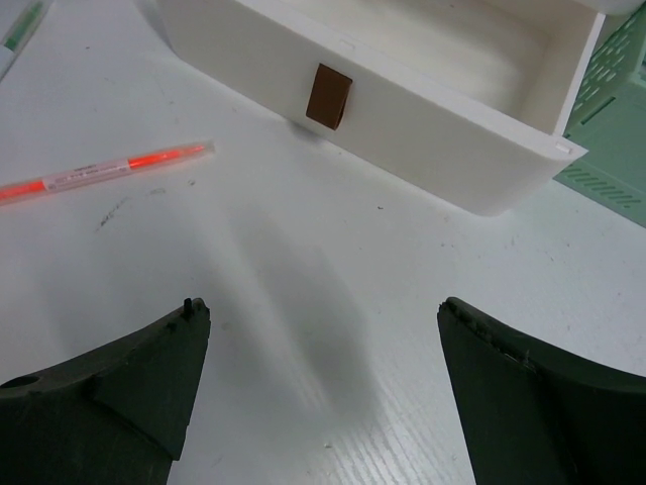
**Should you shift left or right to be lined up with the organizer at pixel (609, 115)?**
right

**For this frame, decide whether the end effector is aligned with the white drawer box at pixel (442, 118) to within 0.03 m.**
no

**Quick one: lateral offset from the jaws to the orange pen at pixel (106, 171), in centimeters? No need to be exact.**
13 cm left

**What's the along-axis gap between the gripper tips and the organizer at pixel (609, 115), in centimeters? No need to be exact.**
12 cm

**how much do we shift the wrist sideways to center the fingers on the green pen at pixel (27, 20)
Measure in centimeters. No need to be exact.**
20 cm left

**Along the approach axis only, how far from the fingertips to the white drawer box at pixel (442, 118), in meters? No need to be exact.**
0.10 m

